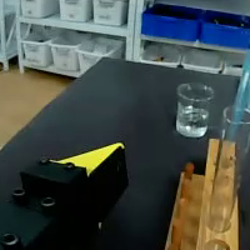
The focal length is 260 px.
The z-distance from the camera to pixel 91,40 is 2275 millimeters.
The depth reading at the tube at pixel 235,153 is 164 millimeters.
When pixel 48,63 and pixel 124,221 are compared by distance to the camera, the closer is pixel 124,221.
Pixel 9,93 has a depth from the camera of 2181 millimeters.
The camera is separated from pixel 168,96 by 608 millimeters.
